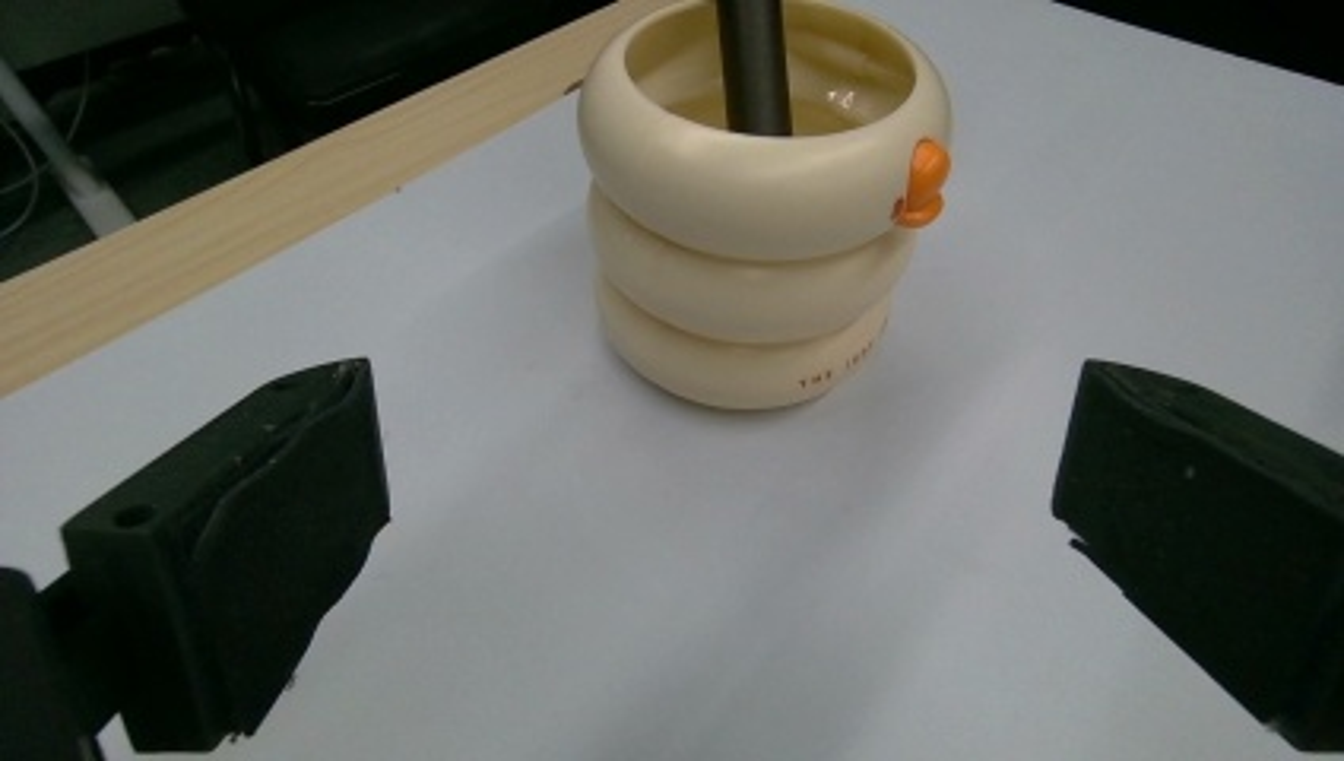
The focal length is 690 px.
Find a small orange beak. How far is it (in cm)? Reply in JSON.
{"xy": [924, 182], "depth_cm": 16.8}
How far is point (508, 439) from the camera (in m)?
0.224
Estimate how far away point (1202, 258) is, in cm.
28.7
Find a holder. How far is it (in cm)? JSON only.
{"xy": [762, 223], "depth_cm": 16.7}
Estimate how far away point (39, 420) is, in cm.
22.5
